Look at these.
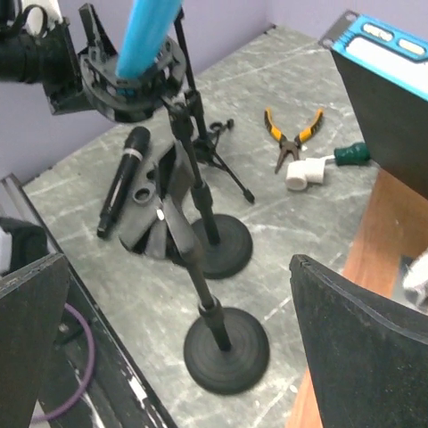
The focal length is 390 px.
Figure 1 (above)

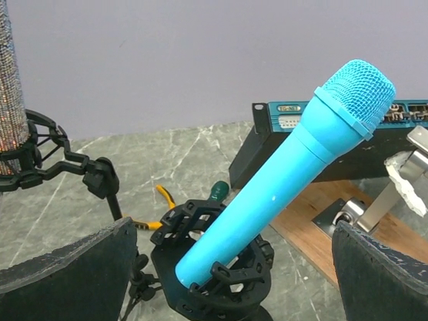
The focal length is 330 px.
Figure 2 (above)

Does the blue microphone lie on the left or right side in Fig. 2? right
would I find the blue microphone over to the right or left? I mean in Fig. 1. left
